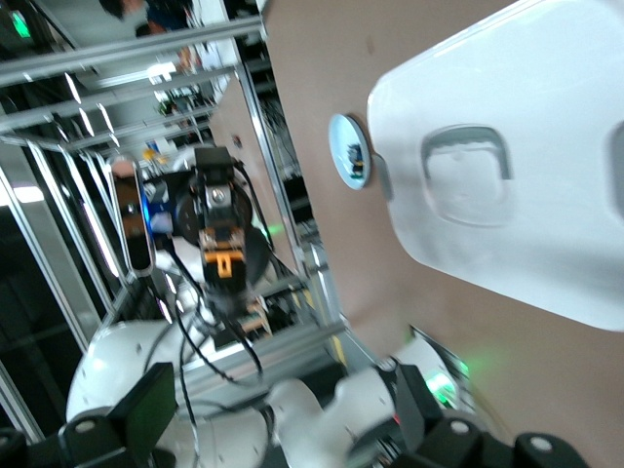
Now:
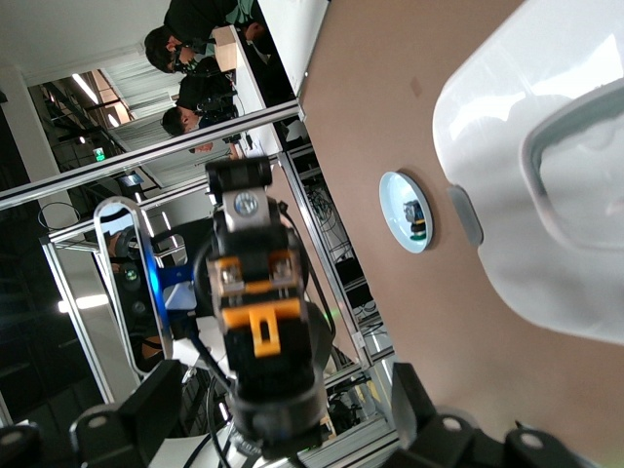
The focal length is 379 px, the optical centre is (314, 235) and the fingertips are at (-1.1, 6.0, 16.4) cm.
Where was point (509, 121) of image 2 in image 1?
[414, 124]
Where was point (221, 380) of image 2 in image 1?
[191, 283]
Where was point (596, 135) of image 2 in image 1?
[456, 151]
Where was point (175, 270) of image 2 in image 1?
[158, 204]
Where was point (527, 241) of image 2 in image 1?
[416, 206]
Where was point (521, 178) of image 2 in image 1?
[416, 164]
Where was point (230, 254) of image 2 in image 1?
[210, 226]
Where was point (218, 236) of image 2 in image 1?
[202, 212]
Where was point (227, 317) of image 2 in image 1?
[207, 257]
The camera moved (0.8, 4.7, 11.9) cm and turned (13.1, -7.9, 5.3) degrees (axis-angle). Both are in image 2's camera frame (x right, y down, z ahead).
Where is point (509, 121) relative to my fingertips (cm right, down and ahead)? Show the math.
Same point in image 1: (414, 124)
Lens distortion: small
Corrected for the turn = (414, 124) rotated by (-13.1, 7.9, -5.3) degrees = (460, 200)
Parallax in y = 200 - 121 = 79 px
Pixels from centre = 200 - 235 = -35 px
Depth = (focal length × move down - pixels from centre × move ahead) / parallax = (379 × 4.7 - (-35) × 11.9) / 79 = (1781.3 - (-416.5)) / 79 = 2197.8 / 79 = 27.8 cm
Right of the camera ≈ 14.5 cm
Down from the camera ≈ -8.5 cm
Offset = (right, down, depth) - fingertips = (14.5, -8.5, 27.8) - (-1.1, 6.0, 16.4) = (15.6, -14.5, 11.4) cm
Would closing now pinch that exact spot? no
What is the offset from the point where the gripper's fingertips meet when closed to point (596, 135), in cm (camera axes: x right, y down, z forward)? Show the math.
Same point in image 1: (456, 151)
Lens distortion: small
Corrected for the turn = (456, 151) rotated by (-13.1, 7.9, -5.3) degrees = (509, 221)
Parallax in x = 509 - 596 = -87 px
Pixels from centre = 509 - 314 = 195 px
Depth = (focal length × move right - pixels from centre × move ahead) / parallax = (379 × 0.8 - 195 × 11.9) / (-87) = (303.2 - 2320.5) / (-87) = -2017.3 / (-87) = 23.2 cm
Right of the camera ≈ 17.5 cm
Down from the camera ≈ -6.2 cm
Offset = (right, down, depth) - fingertips = (17.5, -6.2, 23.2) - (-1.1, 6.0, 16.4) = (18.6, -12.2, 6.8) cm
Would closing now pinch that exact spot? no
